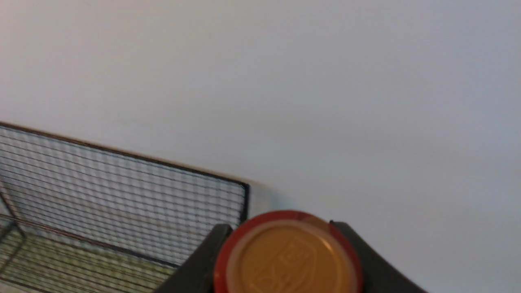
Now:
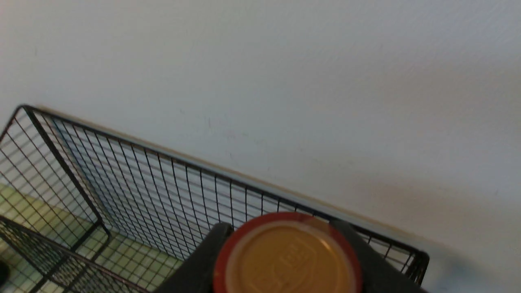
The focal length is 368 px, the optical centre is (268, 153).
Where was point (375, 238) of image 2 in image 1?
[218, 180]
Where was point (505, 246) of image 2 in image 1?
[285, 170]
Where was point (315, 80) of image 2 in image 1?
[163, 77]
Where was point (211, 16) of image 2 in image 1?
[97, 40]
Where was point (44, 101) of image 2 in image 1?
out of view
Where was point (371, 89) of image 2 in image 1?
[194, 81]
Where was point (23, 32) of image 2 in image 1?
out of view
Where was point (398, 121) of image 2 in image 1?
[212, 98]
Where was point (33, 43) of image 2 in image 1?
out of view
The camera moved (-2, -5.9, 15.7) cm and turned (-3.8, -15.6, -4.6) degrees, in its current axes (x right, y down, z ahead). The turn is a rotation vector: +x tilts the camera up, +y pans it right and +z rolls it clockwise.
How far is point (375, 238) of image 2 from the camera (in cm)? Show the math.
Match in image 1: (218, 180)
Lens distortion: small
With the camera's turn undone = (218, 180) rotated by (3.8, 15.6, 4.6) degrees = (318, 155)
Disparity in y = 155 - 238 = -83 px
Pixels from centre = 155 - 153 = 2 px
Depth = (focal length * move down - pixels from centre * move ahead) / disparity = (368 * (-5.9) - 2 * 15.7) / (-83) = (-2171.2 - 31.4) / (-83) = -2202.6 / (-83) = 26.5 cm
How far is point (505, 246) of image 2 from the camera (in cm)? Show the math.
Match in image 1: (285, 170)
Lens distortion: small
With the camera's turn undone = (285, 170) rotated by (3.8, 15.6, 4.6) degrees = (389, 151)
Disparity in x = 389 - 505 = -116 px
Pixels from centre = 389 - 268 = 121 px
Depth = (focal length * move right - pixels from centre * move ahead) / disparity = (368 * (-2) - 121 * 15.7) / (-116) = (-736 - 1899.7) / (-116) = -2635.7 / (-116) = 22.7 cm
